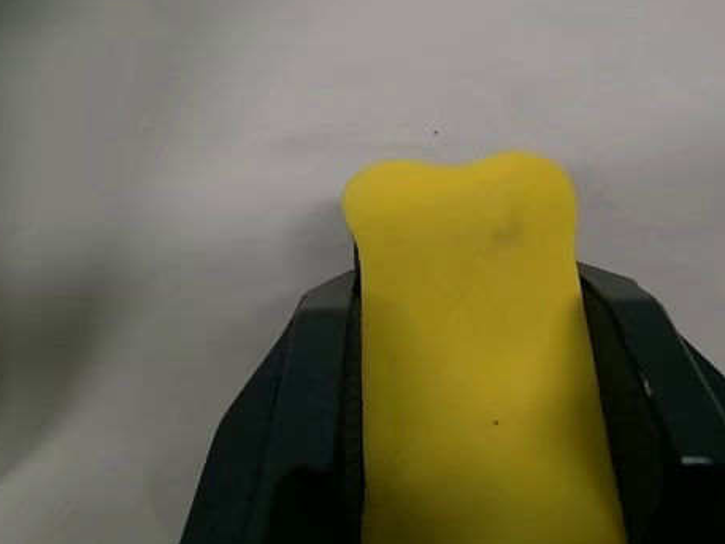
Please report the distance between the lens and the eraser at (470, 332). Report lengths in cm.
Answer: roughly 8.8 cm
Please report the distance between the lens and the spot at (495, 107). Report lengths in cm.
Answer: roughly 12.3 cm
Please report the distance between the lens and the spot at (494, 481). Report lengths in cm.
Answer: roughly 7.9 cm
Please report the distance between the lens and the spot at (425, 395). Report lengths in cm.
Answer: roughly 8.4 cm
